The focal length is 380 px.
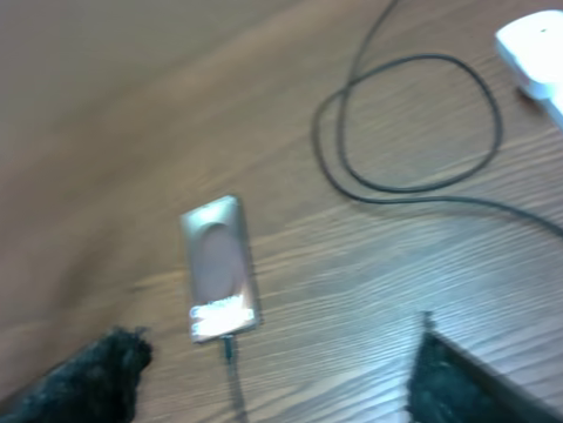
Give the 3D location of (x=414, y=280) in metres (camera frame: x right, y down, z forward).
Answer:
(0.124, 0.064, 0.355)

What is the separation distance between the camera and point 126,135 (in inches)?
24.67

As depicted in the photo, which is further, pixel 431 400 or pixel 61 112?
pixel 61 112

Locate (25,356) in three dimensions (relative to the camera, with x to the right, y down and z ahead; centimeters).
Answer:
(-34.5, 19.5, 50.9)

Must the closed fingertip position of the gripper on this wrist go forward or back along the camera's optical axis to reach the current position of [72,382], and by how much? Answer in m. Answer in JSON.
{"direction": "back", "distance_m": 0.030}

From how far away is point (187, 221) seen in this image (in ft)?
1.609

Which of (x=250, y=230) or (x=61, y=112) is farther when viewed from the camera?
(x=61, y=112)

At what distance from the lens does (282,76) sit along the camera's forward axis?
1.764ft

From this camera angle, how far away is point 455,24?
0.458 meters

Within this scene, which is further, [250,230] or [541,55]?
[250,230]

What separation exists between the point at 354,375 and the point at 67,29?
24.60 inches

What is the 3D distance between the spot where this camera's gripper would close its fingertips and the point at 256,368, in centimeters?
31.0

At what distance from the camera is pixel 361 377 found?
0.338m

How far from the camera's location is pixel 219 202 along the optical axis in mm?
474

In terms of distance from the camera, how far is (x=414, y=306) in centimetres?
34.6

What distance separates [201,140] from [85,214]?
0.217m

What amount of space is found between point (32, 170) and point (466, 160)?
718 mm

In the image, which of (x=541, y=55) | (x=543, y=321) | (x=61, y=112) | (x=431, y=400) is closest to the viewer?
(x=431, y=400)

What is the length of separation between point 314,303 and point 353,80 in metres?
0.284

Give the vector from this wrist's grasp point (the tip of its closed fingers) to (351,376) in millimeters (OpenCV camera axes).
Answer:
(63, 114, 247)

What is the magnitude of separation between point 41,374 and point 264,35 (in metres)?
0.569

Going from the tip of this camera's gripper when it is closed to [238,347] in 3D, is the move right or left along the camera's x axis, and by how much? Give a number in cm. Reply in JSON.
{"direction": "left", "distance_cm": 4.4}

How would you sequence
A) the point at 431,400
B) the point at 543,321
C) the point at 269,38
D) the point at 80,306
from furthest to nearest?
the point at 269,38, the point at 80,306, the point at 543,321, the point at 431,400

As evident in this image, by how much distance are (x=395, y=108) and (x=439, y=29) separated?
0.400 feet

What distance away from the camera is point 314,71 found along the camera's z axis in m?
0.517

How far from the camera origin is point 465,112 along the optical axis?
40.4 cm

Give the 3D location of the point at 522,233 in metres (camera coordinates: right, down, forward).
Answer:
(0.214, 0.019, 0.335)
